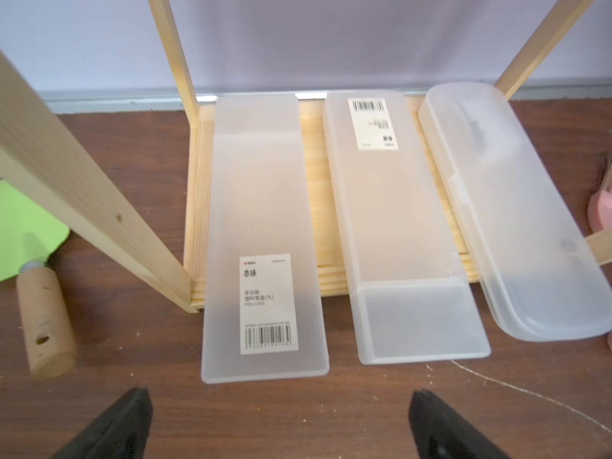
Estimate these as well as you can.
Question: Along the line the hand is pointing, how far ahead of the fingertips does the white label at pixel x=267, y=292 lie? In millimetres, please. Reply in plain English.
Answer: That'd be 66 mm.

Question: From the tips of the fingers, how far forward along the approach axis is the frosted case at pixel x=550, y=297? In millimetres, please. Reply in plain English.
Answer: 76 mm in the pointing direction.

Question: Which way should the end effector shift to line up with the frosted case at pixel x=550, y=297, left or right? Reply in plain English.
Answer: Right, judging by the image.

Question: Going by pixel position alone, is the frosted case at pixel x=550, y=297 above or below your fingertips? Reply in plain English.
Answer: In the photo, the frosted case at pixel x=550, y=297 is above the fingertips.

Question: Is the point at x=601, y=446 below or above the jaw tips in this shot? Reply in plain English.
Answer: In the shot, the point at x=601, y=446 is below the jaw tips.

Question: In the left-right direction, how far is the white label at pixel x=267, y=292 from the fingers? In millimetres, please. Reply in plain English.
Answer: 9 mm to the left.

